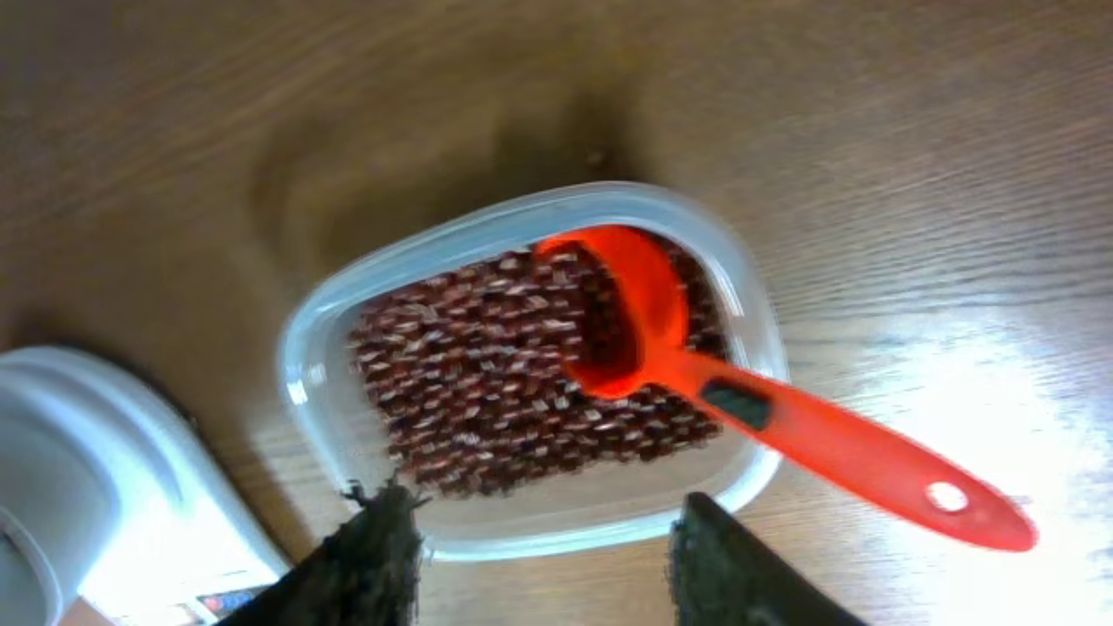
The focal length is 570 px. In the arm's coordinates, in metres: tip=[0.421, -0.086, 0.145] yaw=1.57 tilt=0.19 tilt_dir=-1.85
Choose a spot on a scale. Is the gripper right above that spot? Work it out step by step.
Scale: pixel (133, 536)
Spot straight below the gripper: (611, 299)
Offset right in the image ≈ -0.255 m
Offset up in the image ≈ -0.160 m
Image right, in the arm's axes = (cos(yaw), sin(yaw)) = (cos(1.57), sin(1.57)) = (0.001, 1.000)
Image up, in the arm's axes = (-sin(yaw), cos(yaw)) = (-1.000, 0.001)
Move = offset right · image right + offset up · image up = -0.255 · (0.001, 1.000) + (-0.160) · (-1.000, 0.001) = (0.160, -0.255) m
Goal = tip + move = (0.421, -0.086) + (0.160, -0.255) = (0.581, -0.341) m
Distance to move = √(0.160² + (-0.255)²) = 0.301 m
Lined up (within 0.02 m)? 0.301 ≥ 0.02, so no
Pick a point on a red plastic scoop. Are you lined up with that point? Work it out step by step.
Red plastic scoop: pixel (844, 446)
Spot straight below the gripper: (611, 299)
Offset right in the image ≈ 0.059 m
Offset up in the image ≈ -0.007 m
Image right, in the arm's axes = (cos(yaw), sin(yaw)) = (cos(1.57), sin(1.57)) = (0.001, 1.000)
Image up, in the arm's axes = (-sin(yaw), cos(yaw)) = (-1.000, 0.001)
Move = offset right · image right + offset up · image up = 0.059 · (0.001, 1.000) + (-0.007) · (-1.000, 0.001) = (0.007, 0.059) m
Goal = tip + move = (0.421, -0.086) + (0.007, 0.059) = (0.428, -0.027) m
Distance to move = √(0.007² + 0.059²) = 0.059 m
Lined up (within 0.02 m)? 0.059 ≥ 0.02, so no
